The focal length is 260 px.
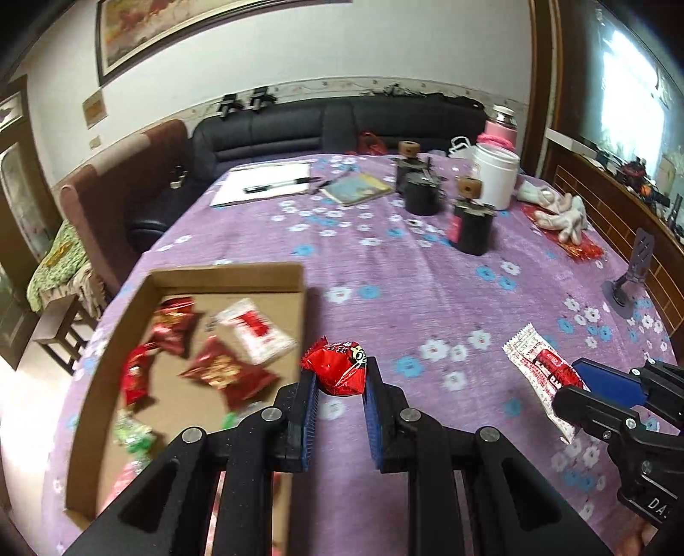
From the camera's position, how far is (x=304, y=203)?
1.394 feet

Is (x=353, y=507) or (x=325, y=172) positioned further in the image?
(x=325, y=172)

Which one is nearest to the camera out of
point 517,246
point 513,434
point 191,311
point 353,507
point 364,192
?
point 353,507

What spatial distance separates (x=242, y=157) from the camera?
124.6cm

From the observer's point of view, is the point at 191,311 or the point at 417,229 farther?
the point at 417,229

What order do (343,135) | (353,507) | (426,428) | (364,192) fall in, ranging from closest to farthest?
1. (426,428)
2. (353,507)
3. (364,192)
4. (343,135)

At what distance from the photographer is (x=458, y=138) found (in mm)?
1138

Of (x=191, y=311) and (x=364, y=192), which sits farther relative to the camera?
(x=364, y=192)

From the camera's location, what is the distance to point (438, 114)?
1.120 metres

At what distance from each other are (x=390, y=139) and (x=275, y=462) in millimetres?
1469

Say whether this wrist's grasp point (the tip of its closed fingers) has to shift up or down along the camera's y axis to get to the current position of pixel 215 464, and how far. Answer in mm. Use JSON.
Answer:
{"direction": "down", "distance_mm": 17}

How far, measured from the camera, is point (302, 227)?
0.369 metres

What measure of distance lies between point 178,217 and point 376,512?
1324mm

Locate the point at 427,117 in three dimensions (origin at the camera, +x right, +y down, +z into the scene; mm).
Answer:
(490, -971, 1136)

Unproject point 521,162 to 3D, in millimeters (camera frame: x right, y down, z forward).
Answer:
(1150, -832, 1192)

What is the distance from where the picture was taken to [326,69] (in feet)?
3.658

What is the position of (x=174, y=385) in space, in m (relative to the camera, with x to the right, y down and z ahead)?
(-0.152, 0.085, 0.199)

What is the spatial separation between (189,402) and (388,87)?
168.2 cm

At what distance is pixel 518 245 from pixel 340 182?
32.9 centimetres

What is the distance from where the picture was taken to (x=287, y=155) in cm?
123.5

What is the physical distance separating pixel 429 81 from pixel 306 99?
0.757m

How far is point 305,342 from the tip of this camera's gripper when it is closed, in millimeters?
109

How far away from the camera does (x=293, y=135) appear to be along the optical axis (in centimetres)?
119.7

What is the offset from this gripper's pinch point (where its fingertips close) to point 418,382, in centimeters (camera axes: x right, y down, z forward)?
(6.7, 3.8, 7.3)

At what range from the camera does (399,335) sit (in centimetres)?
23.6

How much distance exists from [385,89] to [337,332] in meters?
1.575

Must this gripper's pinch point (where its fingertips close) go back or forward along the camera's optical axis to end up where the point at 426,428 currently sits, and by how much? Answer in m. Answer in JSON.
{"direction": "back", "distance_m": 0.060}
